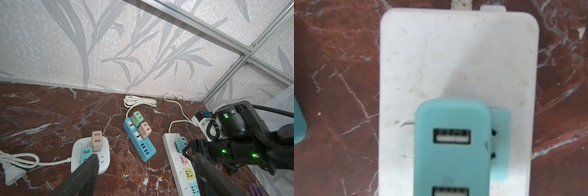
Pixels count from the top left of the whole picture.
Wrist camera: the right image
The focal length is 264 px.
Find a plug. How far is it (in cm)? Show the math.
Location: (451, 161)
Edge pixels: (414, 162), (490, 163)
Span in pixels = √((490 − 414)² + (163 − 162)²) = 76 px
Actual span ≈ 2.5 cm
Distance from the camera = focal length × actual span / span in pixels = 264 × 2.5 / 76 = 8.7 cm
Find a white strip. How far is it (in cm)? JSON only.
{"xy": [457, 52], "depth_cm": 12.9}
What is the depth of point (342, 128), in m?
0.167
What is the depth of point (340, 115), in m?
0.166
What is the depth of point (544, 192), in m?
0.164
